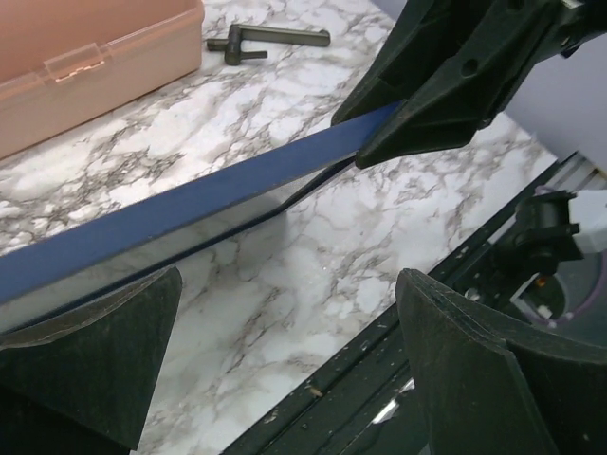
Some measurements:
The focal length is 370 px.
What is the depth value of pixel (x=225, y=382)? 44.9cm.
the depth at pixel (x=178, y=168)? 57.0cm.
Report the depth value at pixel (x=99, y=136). 57.7cm.
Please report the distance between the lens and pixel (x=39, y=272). 16.0cm.
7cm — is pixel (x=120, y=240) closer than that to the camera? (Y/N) N.
